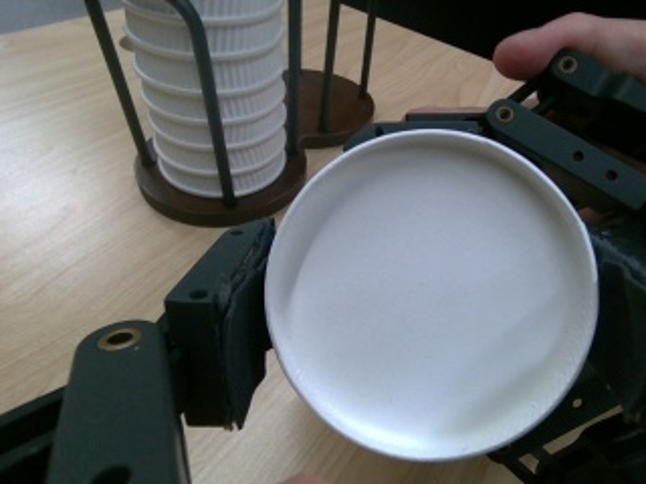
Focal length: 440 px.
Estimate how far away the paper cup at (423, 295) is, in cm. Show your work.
Real size ≈ 6.3 cm
Edges: (265, 295), (596, 295)
Size in the image = 596 - 265 = 331 px
Distance = focal length * real size / size in the image = 440 * 6.3 / 331 = 8.4 cm
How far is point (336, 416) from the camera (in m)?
0.082
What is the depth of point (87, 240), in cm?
23.8
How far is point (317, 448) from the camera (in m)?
0.178
